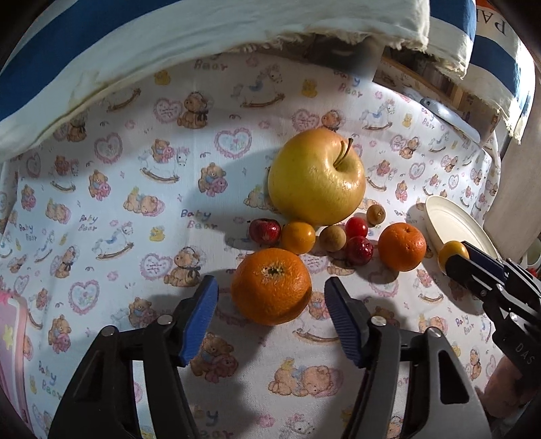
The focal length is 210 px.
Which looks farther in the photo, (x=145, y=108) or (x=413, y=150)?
(x=413, y=150)

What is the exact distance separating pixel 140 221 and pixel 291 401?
0.20 metres

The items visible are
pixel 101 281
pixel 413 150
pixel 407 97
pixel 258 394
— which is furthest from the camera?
pixel 413 150

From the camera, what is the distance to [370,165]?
23.3 centimetres

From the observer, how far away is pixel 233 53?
0.418 ft

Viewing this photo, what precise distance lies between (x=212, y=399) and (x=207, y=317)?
0.194ft

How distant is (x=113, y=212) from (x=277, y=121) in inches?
7.58

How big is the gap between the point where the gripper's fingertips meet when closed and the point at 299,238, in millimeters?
46

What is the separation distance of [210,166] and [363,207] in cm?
18.3

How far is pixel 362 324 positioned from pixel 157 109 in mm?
214

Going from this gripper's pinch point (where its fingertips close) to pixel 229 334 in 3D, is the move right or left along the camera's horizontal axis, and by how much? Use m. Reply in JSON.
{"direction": "left", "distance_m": 0.026}

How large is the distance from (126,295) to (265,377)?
0.11 m

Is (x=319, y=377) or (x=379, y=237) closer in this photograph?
(x=319, y=377)

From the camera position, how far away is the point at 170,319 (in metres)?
0.07

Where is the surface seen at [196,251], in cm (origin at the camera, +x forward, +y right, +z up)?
(16.3, -6.0, -2.1)

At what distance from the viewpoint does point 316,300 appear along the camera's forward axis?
147mm

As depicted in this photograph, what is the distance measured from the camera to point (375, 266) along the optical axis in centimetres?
17.7

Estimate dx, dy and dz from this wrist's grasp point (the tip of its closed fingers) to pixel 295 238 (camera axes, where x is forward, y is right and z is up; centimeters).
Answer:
(3.1, 2.1, 2.4)

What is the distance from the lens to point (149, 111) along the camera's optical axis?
14.4 centimetres

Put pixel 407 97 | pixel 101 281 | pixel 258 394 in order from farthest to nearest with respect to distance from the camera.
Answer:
1. pixel 407 97
2. pixel 101 281
3. pixel 258 394

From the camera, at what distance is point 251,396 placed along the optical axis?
0.306 ft

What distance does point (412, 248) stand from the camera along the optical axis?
149 millimetres

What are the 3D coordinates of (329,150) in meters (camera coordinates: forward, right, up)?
(0.155, 0.048, 0.061)

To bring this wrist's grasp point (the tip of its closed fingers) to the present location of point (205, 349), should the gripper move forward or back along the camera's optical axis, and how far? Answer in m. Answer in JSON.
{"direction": "back", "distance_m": 0.020}

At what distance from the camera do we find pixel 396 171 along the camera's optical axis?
244 mm

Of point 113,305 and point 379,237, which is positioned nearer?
point 113,305

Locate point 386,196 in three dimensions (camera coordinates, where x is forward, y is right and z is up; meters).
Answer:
(0.256, 0.163, 0.040)
